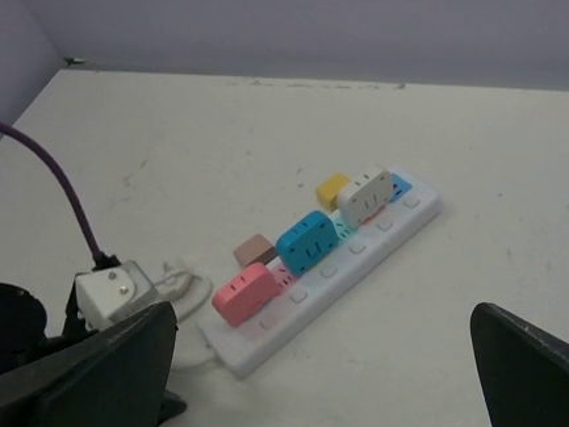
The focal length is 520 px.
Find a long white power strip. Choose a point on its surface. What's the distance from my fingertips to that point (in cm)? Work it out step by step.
Where the fingertips would meet: at (322, 314), depth ≈ 14.9 cm
Long white power strip: at (245, 346), depth ≈ 53.8 cm
Forward = object depth - fingertip depth = 53.8 - 14.9 = 38.9 cm
Right of the fingertips ≈ -8.4 cm
Down from the fingertips ≈ 7.9 cm
Distance = sqrt(forward^2 + right^2 + down^2) = sqrt(38.9^2 + (-8.4)^2 + 7.9^2) = 40.6 cm
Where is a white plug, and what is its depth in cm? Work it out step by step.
Pixel: (367, 192)
Opposite edges: (342, 215), (389, 173)
Size in pixels = sqrt((389 - 342)^2 + (215 - 173)^2) = 63 px
Physical size ≈ 7.0 cm
Distance = focal length * physical size / size in pixels = 520 * 7.0 / 63 = 57.8 cm
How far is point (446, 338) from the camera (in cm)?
51.7
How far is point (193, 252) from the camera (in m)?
0.645
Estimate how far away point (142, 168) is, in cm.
75.2
